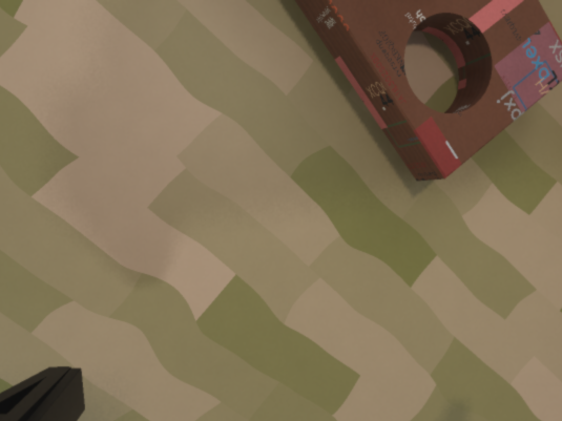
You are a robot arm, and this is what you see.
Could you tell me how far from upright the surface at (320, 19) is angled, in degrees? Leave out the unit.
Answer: 0
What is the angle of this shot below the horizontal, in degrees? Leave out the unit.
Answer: 77
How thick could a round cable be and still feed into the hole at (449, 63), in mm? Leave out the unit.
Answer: 26
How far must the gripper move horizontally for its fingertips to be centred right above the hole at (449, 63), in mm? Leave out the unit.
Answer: 84
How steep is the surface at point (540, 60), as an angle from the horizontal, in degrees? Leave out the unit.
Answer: 0
